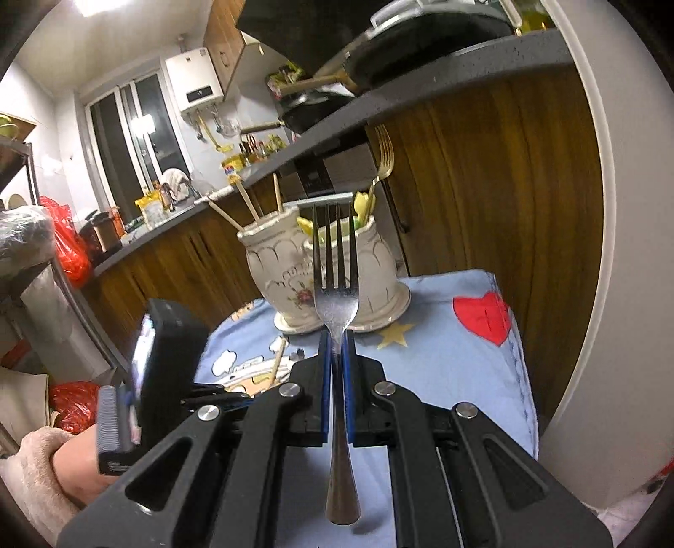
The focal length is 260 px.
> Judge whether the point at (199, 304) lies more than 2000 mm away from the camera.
no
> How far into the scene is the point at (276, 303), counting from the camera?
313 mm
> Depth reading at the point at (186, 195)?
1583 mm
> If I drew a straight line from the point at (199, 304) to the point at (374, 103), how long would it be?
1379 mm
